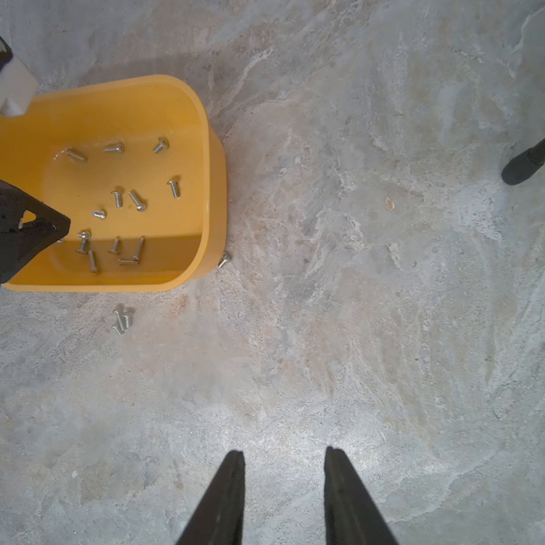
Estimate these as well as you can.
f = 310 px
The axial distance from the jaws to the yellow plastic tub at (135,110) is 26.5 centimeters.
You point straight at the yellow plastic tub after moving 14.4 centimeters left and 9.9 centimeters up.
